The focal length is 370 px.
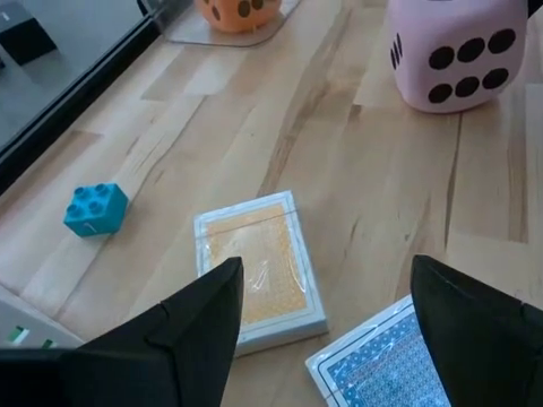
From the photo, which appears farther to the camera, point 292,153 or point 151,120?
point 151,120

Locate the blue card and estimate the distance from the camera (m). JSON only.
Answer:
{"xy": [384, 362], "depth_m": 0.163}

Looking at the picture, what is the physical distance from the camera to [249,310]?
193 millimetres

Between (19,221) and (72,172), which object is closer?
(19,221)

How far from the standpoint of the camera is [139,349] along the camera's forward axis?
58 millimetres

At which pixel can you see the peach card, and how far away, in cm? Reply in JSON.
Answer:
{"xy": [260, 271], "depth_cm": 20.6}

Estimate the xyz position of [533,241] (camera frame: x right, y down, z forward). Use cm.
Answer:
(15.1, 2.2, 19.9)

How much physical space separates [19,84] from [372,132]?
2807mm

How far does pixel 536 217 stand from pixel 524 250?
0.085ft

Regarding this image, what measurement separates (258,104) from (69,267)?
0.655 ft

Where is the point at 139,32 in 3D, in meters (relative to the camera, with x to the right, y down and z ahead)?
(-0.156, -0.203, 0.446)

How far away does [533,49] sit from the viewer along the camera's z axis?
0.993 feet

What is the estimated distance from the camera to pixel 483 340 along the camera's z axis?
69 millimetres

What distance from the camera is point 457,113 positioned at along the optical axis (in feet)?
0.90

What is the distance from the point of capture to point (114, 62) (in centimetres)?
42.0

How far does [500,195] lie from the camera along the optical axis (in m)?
0.22

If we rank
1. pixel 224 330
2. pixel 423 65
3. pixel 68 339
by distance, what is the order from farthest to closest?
1. pixel 423 65
2. pixel 68 339
3. pixel 224 330

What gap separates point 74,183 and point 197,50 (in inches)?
8.05

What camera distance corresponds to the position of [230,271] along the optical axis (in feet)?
0.31
